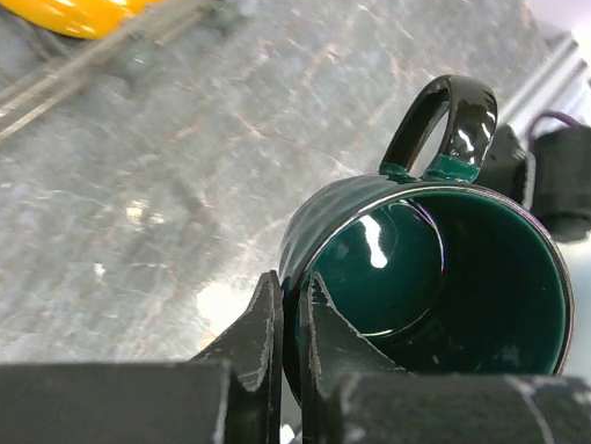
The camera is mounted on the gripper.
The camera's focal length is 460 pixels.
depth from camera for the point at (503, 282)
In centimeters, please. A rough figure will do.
16 cm
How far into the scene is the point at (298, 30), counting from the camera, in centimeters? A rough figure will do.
38 cm
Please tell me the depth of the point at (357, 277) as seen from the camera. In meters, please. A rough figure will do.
0.19 m
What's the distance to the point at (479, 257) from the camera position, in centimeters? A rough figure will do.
17 cm
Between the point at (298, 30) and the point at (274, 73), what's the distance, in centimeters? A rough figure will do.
5 cm
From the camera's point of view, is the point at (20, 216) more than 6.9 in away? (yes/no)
Yes
